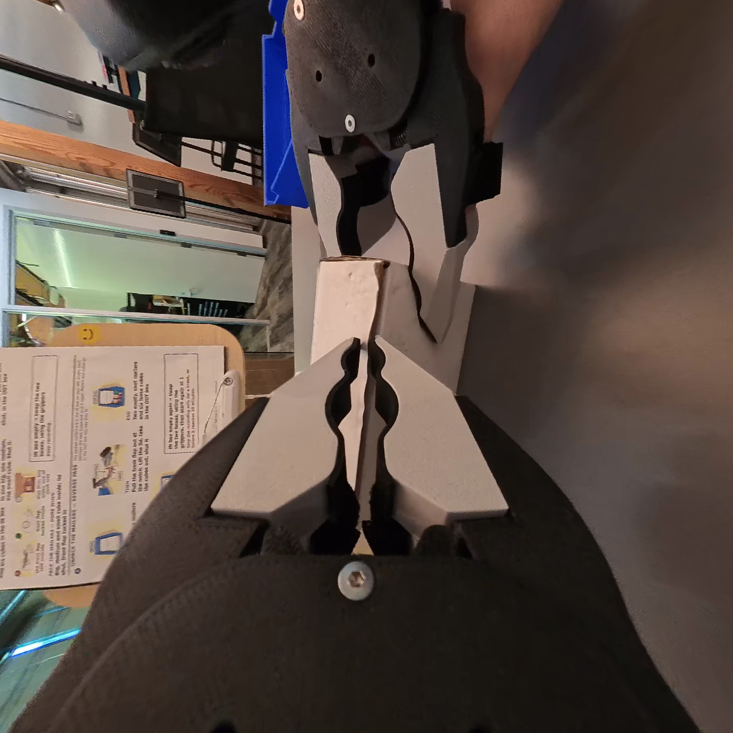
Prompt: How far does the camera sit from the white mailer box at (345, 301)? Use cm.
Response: Roughly 16.3 cm

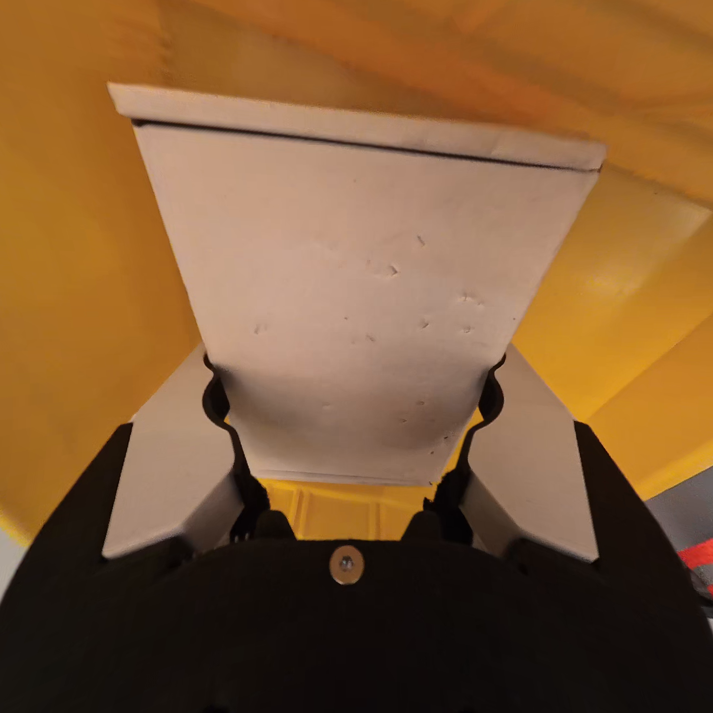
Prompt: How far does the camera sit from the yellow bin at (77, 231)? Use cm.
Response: Roughly 8.6 cm

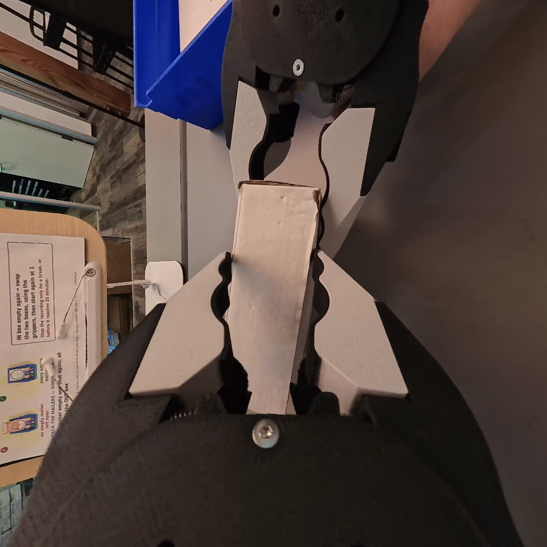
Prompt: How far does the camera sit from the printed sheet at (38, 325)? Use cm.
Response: Roughly 29.2 cm

